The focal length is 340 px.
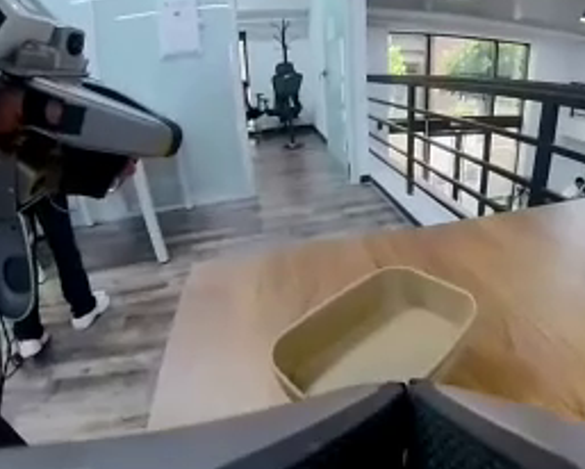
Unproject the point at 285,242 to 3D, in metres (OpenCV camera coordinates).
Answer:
(-0.046, 0.051, 2.269)

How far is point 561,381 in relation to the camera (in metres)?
0.234

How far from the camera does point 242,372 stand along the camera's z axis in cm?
33.8

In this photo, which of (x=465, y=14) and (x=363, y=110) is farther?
(x=465, y=14)

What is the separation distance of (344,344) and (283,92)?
5017 millimetres

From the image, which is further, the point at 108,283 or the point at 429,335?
the point at 108,283

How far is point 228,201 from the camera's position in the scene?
3.087 m

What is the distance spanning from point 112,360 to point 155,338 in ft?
0.701

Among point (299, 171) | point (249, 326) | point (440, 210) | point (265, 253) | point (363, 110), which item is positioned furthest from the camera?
point (299, 171)

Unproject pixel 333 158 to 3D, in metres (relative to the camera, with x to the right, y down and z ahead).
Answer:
(0.446, -0.879, 3.933)

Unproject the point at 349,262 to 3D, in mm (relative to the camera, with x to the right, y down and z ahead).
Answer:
(77, 40, 476)

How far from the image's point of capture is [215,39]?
2614mm

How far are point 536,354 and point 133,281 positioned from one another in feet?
7.063

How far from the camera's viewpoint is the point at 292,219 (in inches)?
101.17

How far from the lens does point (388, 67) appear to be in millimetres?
5086

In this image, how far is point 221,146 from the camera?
294.9cm

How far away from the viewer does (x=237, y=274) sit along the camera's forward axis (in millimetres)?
496

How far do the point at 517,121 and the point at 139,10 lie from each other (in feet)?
17.646

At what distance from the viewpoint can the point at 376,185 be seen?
298.0cm

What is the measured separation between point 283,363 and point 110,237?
277.0 cm

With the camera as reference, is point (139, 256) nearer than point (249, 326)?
No

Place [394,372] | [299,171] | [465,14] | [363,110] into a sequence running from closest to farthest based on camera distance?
[394,372] → [363,110] → [299,171] → [465,14]

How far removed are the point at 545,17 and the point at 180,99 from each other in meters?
5.490
